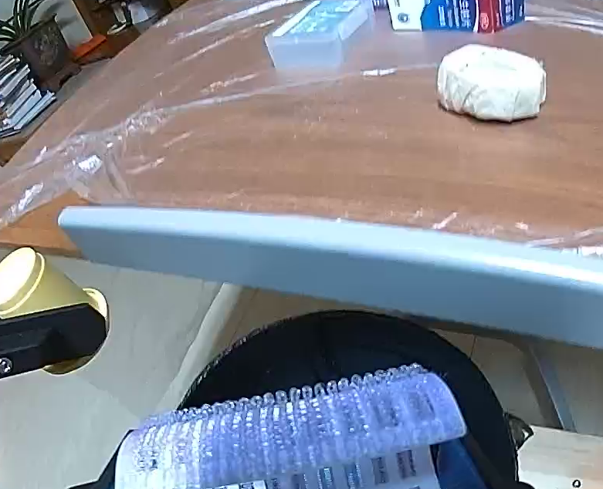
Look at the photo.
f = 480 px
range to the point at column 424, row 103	25 cm
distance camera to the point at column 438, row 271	16 cm
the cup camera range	14 cm
